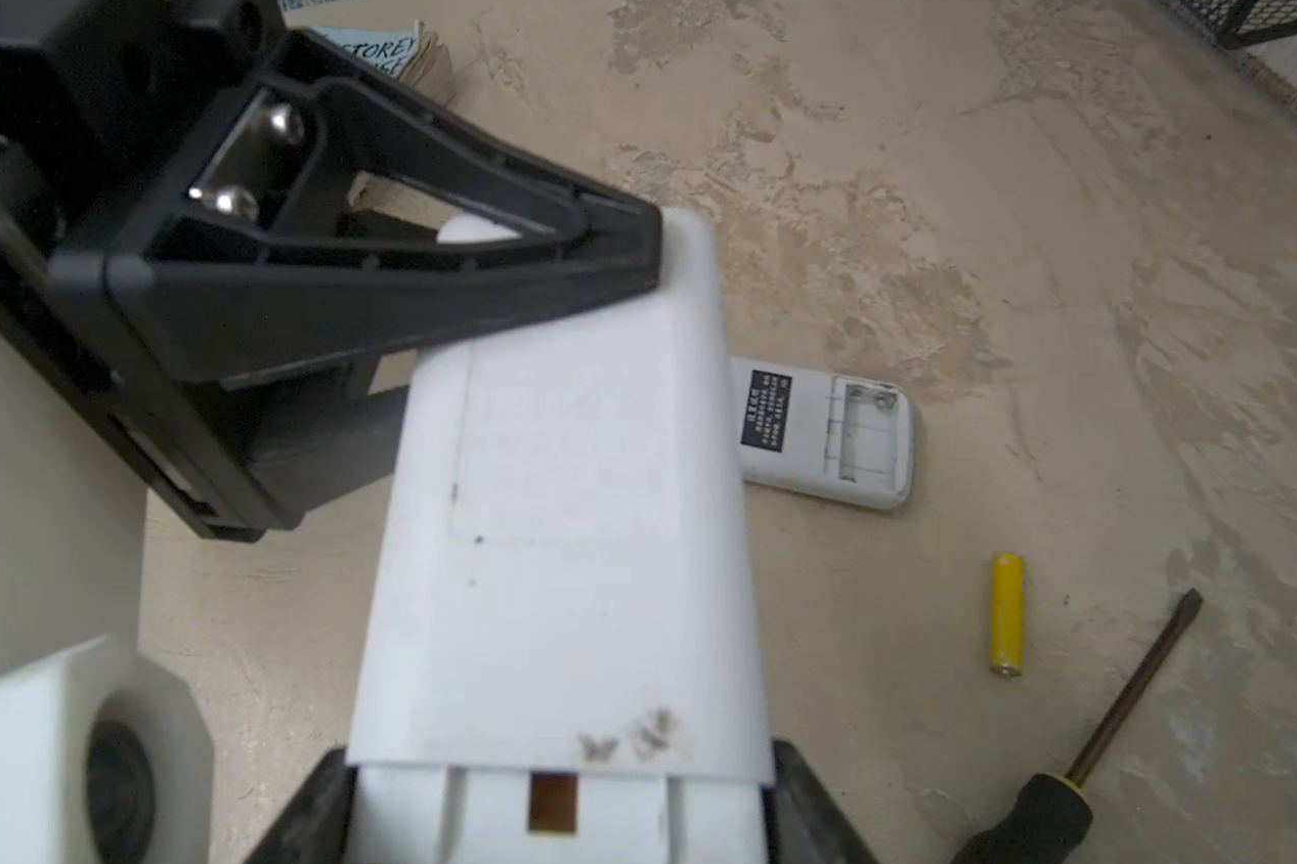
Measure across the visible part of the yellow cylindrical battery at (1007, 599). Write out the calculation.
True span ≈ 4.3 cm
Edge pixels: (1006, 676), (1008, 553)
Span in pixels = √((1008 - 1006)² + (676 - 553)²) = 123 px
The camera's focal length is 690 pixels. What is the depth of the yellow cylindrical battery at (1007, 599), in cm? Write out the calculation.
Distance = focal length · true span / span in pixels = 690 · 4.3 / 123 = 24.1 cm
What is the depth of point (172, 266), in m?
0.096
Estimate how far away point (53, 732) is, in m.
0.073
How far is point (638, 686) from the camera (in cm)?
8.5
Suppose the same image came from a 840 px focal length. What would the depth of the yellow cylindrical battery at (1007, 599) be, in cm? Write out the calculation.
Distance = focal length · true span / span in pixels = 840 · 4.3 / 123 = 29.4 cm
